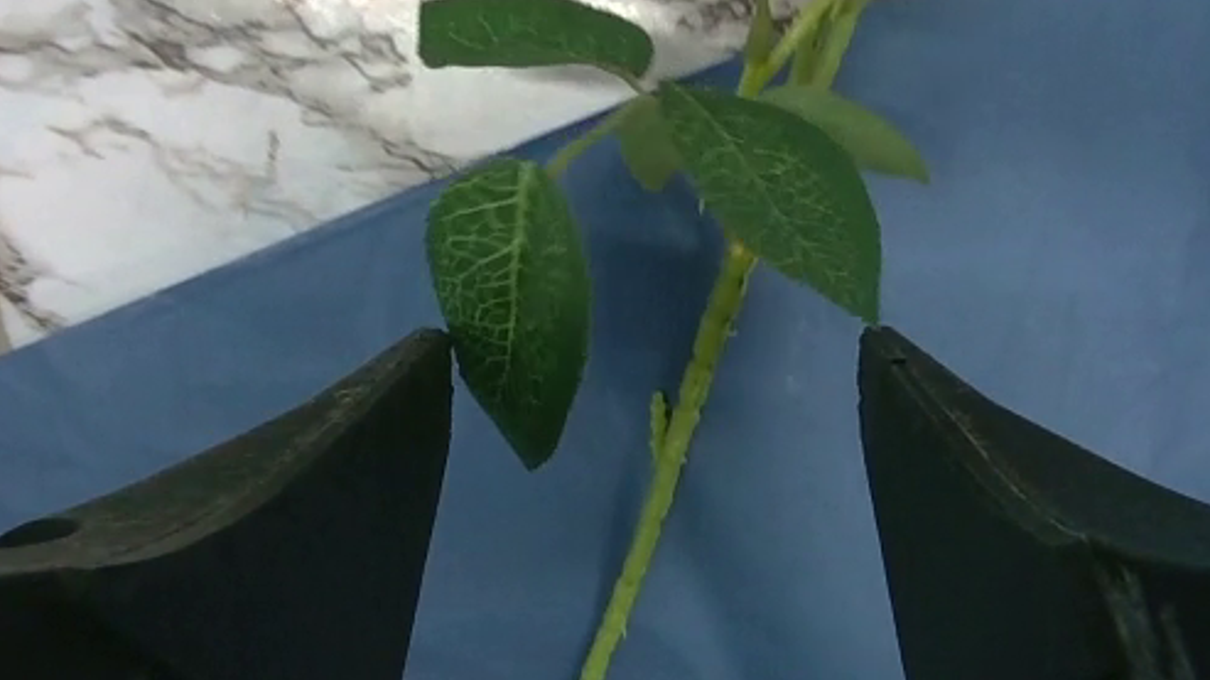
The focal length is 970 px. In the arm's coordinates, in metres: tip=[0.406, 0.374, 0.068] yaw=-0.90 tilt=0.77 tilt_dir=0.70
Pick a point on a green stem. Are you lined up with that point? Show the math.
Green stem: pixel (730, 285)
Spot straight below the gripper: (668, 300)
Error right in the image ≈ 0.013 m
Error up in the image ≈ 0.004 m
Image right, in the arm's axes = (cos(yaw), sin(yaw)) = (cos(-0.90), sin(-0.90)) = (0.622, -0.783)
Image up, in the arm's axes = (-sin(yaw), cos(yaw)) = (0.783, 0.622)
Move = error right × image right + error up × image up = 0.013 × (0.622, -0.783) + 0.004 × (0.783, 0.622) = (0.011, -0.008) m
Target = tip + move = (0.406, 0.374) + (0.011, -0.008) = (0.417, 0.366) m
Length of the move = √(0.011² + (-0.008)²) = 0.014 m
Lined up (within 0.02 m)? 0.014 < 0.02, so yes
